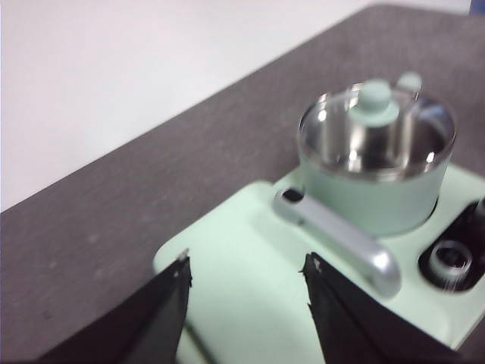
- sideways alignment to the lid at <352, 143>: 13 cm right
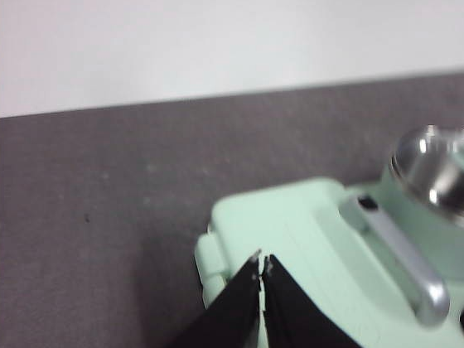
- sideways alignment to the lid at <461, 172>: 21 cm right
